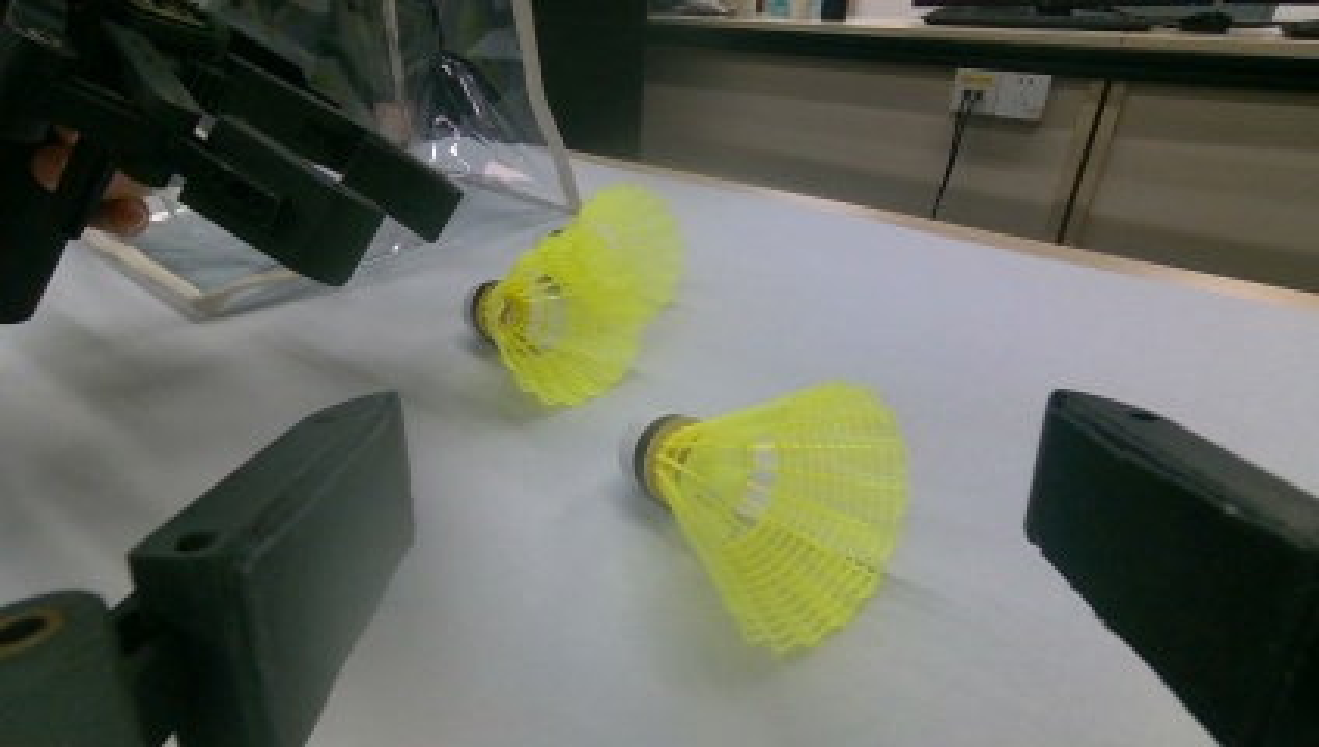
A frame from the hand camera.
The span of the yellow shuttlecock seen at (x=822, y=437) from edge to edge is 0.059m.
